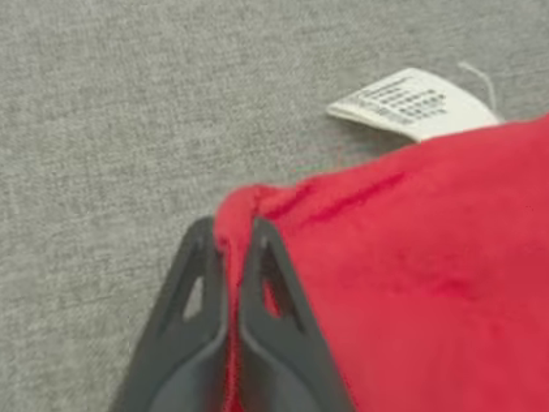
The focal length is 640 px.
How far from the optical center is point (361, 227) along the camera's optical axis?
13.2cm

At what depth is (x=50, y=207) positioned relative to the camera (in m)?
0.13

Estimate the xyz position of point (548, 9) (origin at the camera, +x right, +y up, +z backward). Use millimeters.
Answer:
(71, 52, -174)

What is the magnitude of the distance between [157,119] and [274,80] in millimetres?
30

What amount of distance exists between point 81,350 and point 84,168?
0.04 meters

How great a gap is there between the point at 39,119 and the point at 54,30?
30mm

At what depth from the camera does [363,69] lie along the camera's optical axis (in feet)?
0.52

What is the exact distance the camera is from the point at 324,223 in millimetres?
132

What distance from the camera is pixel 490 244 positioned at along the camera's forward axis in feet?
0.44

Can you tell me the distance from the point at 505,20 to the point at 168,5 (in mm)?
88

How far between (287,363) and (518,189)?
83mm

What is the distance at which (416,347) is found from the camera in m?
0.12

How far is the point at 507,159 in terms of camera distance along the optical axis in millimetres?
142

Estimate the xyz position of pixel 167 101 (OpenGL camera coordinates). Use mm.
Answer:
(-25, 25, -149)

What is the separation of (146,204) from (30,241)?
0.083ft

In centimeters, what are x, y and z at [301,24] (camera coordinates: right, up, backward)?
(0.7, 4.7, -16.6)

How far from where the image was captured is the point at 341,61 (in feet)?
0.52

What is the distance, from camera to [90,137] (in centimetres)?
14.3
